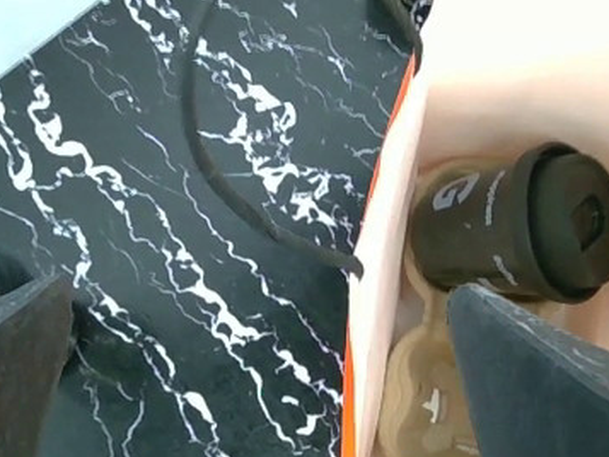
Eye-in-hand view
[INFO] pixel <439, 365> depth (from camera): 43 centimetres
[INFO] depth to pixel <487, 268>: 37 centimetres
[INFO] pixel <38, 329> distance from lens: 13 centimetres
[INFO] proximity winner pixel <546, 111> vs pixel <11, 48>: pixel <546, 111>
[INFO] range pixel <11, 48> to pixel <439, 365>: 43 centimetres
[INFO] depth to pixel <120, 416>: 47 centimetres
[INFO] pixel <207, 77> depth from viewpoint: 54 centimetres
[INFO] straight-line distance pixel <38, 329> to pixel <207, 77>: 44 centimetres
